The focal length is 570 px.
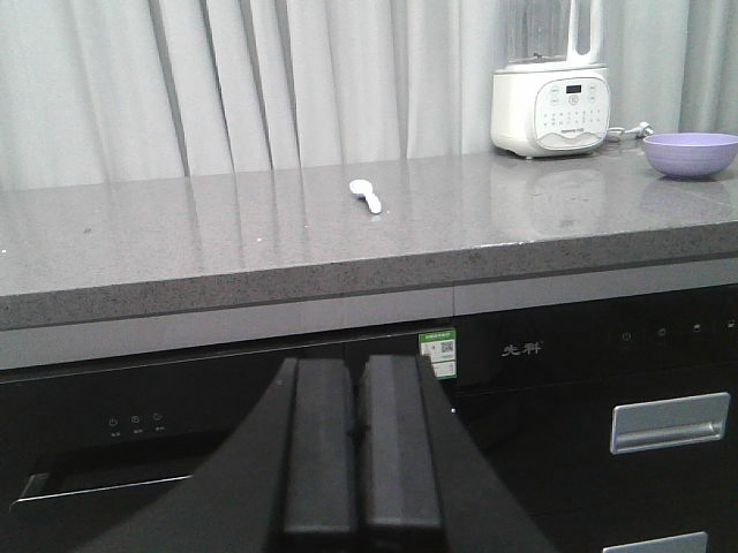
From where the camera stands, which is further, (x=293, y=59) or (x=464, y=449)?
(x=293, y=59)

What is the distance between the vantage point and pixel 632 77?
1.258m

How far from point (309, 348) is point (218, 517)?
0.593 meters

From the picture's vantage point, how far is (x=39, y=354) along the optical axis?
0.624 m

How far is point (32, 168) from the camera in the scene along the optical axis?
1.173 m

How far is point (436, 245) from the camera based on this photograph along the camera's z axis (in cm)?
65.8

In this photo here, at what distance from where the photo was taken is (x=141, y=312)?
62.3 centimetres

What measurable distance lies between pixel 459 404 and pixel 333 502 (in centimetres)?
67.0

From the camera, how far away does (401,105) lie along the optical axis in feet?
4.036

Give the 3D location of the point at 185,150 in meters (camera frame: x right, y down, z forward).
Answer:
(-0.361, -0.216, 1.204)

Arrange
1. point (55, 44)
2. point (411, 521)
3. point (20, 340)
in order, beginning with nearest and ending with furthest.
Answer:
point (411, 521) → point (20, 340) → point (55, 44)

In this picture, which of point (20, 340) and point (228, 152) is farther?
point (228, 152)

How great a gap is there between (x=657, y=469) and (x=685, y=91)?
35.28 inches

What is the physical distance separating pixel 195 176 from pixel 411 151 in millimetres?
466

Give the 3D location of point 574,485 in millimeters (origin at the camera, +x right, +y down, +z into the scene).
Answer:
(299, 319, 779)

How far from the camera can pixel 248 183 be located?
1.089m

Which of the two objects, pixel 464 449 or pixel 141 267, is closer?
pixel 464 449

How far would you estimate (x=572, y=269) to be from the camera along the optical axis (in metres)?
0.670

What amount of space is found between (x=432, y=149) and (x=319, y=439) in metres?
1.197

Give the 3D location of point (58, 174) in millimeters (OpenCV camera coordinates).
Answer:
(-617, -162, 1186)

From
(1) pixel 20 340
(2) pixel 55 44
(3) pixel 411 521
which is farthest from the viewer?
(2) pixel 55 44

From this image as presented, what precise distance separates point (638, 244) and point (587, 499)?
0.372 m

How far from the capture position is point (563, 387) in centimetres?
73.0
